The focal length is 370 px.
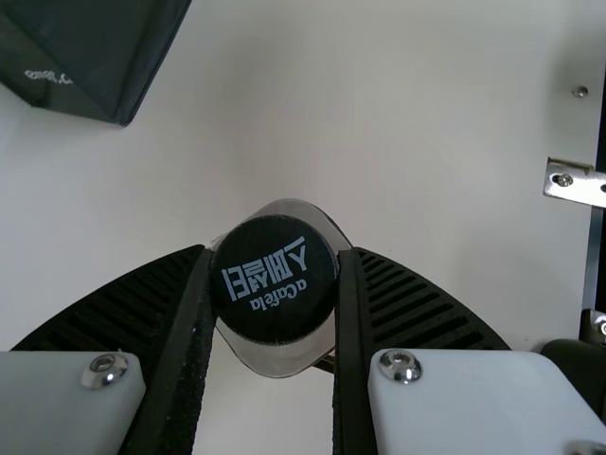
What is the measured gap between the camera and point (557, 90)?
35.6 cm

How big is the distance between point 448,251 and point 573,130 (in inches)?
6.67

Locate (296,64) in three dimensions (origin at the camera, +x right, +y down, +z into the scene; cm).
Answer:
(-0.7, -17.1, 40.1)

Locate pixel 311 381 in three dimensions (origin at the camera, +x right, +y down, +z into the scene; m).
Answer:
(0.007, 0.130, 0.300)

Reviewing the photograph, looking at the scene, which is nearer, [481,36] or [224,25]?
[481,36]

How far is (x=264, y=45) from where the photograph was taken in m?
0.416

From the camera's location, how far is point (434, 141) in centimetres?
35.4

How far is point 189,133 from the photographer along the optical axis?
0.390m

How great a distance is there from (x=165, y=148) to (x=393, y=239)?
251 millimetres

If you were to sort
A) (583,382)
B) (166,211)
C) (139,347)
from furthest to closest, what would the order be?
(166,211) → (583,382) → (139,347)

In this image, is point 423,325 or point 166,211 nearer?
point 423,325

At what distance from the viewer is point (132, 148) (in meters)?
0.393

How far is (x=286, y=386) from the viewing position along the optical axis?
0.302 meters

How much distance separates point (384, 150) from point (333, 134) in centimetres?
5.3

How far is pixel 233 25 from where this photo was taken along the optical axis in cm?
43.1

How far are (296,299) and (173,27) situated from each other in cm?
43.6

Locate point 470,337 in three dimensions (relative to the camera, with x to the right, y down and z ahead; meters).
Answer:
(0.037, 0.026, 0.082)

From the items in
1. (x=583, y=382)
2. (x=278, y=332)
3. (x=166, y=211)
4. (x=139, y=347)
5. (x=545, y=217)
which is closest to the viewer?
(x=139, y=347)

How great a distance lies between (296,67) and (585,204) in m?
0.306

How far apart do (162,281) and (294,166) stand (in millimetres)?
271

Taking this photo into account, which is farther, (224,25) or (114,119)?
(224,25)

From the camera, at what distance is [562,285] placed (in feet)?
0.985

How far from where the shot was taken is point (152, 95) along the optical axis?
1.352ft
